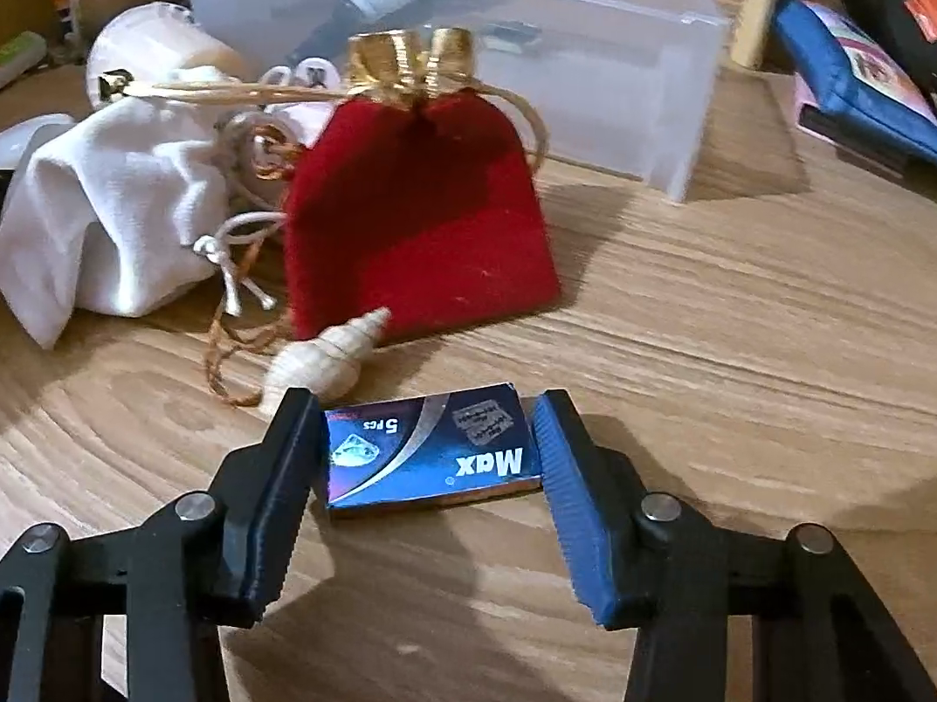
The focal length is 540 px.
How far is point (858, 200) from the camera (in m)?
0.214
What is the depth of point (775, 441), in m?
0.120
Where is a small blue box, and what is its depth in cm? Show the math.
Pixel: (463, 445)
Endpoints: (330, 465), (531, 436)
Size in the image = √((531 − 330)² + (465 − 436)²) = 203 px
Physical size ≈ 4.5 cm
Distance from the camera = focal length × physical size / size in the image = 540 × 4.5 / 203 = 12.0 cm
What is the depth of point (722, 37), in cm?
15.3
